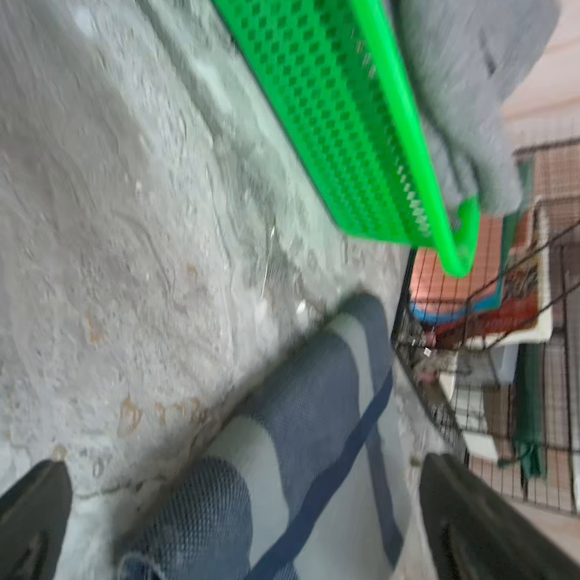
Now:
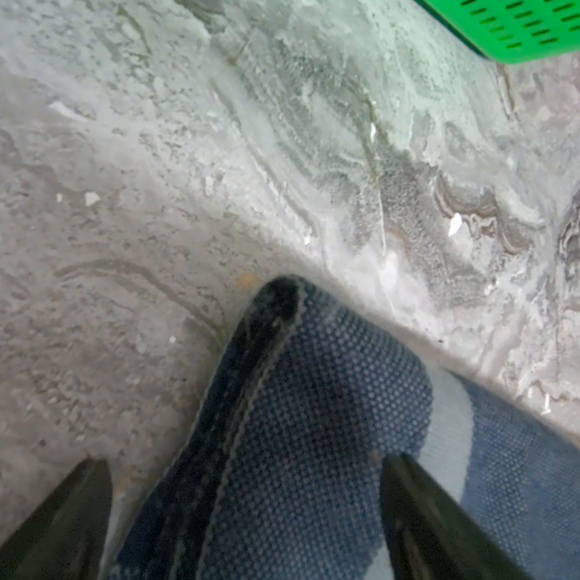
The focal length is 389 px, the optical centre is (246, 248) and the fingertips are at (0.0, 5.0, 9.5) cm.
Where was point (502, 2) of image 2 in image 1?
[347, 199]
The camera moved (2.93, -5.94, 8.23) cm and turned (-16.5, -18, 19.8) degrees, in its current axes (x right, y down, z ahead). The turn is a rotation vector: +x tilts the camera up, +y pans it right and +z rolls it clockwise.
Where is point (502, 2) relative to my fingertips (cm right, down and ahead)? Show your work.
Same point in image 1: (347, 199)
Lens distortion: small
With the camera's turn undone = (347, 199) rotated by (16.5, 18, -19.8) degrees = (459, -4)
Parallax in x = 459 − 502 = -43 px
Pixels from centre = 459 − 246 = 213 px
Depth = (focal length × move right − pixels from centre × move ahead) ÷ parallax = (389 × 2.93 − 213 × 8.23) ÷ (-43) = (1139.77 − 1752.99) ÷ (-43) = -613.22 ÷ (-43) = 14.3 cm
Right of the camera ≈ 9.5 cm
Down from the camera ≈ -8.6 cm
Offset = (right, down, depth) − fingertips = (9.5, -8.6, 14.3) − (0.0, 5.0, 9.5) = (9.5, -13.6, 4.8) cm
Between the fingers? no
